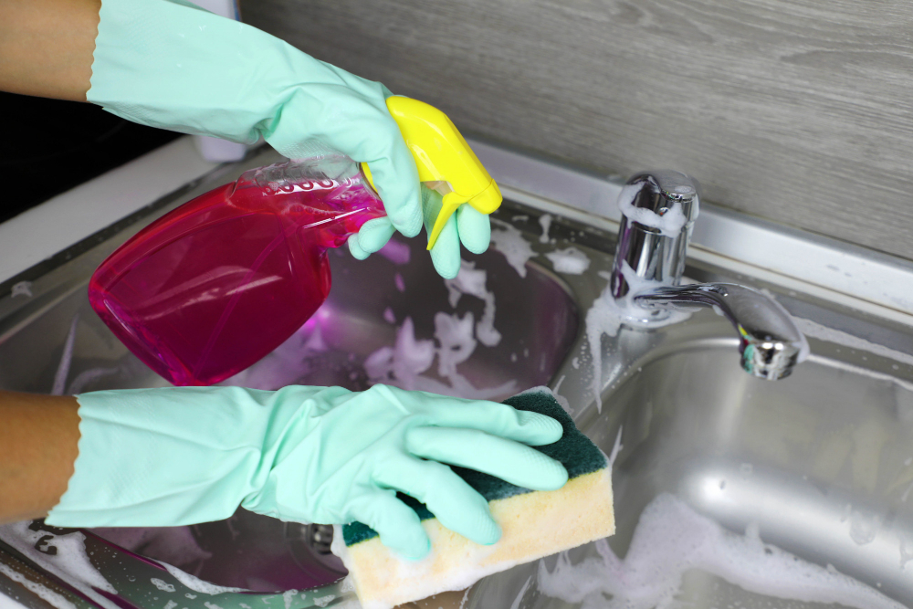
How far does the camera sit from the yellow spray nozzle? 542 mm.
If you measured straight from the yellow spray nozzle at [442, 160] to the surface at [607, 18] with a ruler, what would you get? 230 mm.
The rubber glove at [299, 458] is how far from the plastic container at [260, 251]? 170 mm.
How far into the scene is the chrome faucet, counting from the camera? 632 mm.
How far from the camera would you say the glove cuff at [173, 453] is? 494 mm.
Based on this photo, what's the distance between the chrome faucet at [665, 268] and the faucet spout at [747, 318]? 125 mm.
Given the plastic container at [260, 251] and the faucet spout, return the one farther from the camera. The plastic container.
